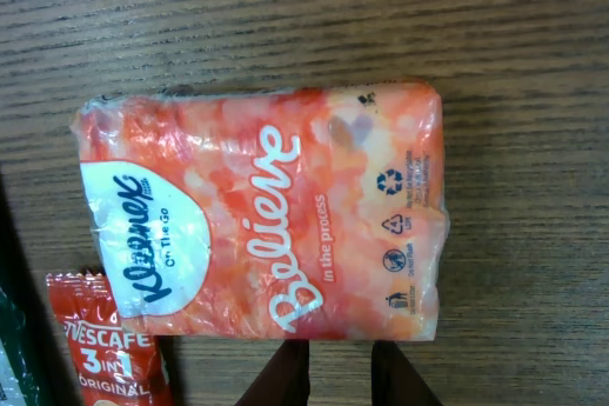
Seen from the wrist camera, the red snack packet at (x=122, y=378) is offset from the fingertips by 6.7 cm to the left.
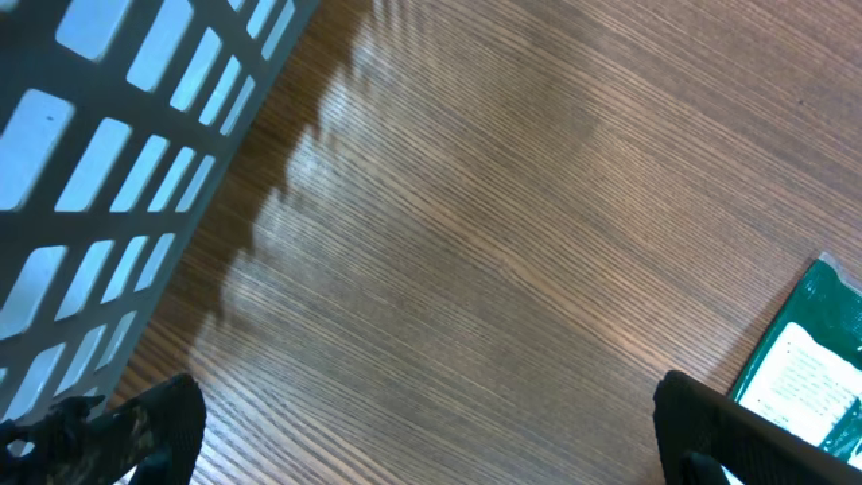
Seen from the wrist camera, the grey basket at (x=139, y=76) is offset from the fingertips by 8.8 cm to the left.
